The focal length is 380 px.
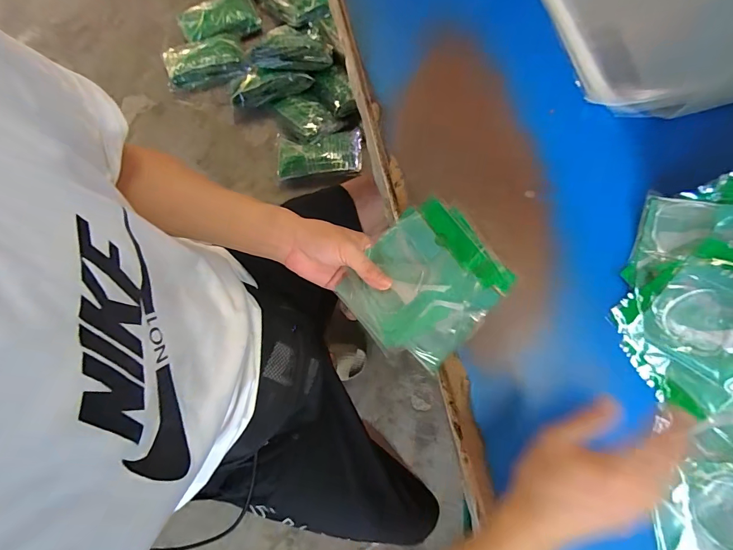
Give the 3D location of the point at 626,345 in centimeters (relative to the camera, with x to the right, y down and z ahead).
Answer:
(29.3, 8.0, 42.6)

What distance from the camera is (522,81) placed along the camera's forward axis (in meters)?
0.525

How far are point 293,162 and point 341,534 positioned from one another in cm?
102.0

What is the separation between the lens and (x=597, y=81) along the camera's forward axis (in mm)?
500

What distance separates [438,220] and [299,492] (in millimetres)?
441

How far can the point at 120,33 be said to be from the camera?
1.498 meters

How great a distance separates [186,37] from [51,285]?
1586 mm

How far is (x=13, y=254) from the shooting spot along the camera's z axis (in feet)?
0.691

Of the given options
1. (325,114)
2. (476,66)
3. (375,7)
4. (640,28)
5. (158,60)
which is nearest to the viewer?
(476,66)

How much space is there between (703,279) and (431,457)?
0.871 metres

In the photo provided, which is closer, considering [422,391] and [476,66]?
[476,66]

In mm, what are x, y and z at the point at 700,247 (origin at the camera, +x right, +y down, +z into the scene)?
(367, -30, 414)

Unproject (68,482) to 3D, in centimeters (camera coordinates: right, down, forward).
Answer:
(-17.4, 12.2, 22.1)

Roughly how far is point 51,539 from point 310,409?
355 mm

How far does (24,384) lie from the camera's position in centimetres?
20.0

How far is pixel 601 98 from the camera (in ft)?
1.614

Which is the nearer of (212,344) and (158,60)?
(212,344)

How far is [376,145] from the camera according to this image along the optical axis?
49.3cm

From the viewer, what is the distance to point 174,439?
0.326 m

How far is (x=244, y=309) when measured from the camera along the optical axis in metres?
0.487

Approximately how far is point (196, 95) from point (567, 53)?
1227mm

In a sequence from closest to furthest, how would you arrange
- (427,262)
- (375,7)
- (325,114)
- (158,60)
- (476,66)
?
(427,262), (476,66), (375,7), (325,114), (158,60)

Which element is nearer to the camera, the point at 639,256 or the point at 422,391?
the point at 639,256
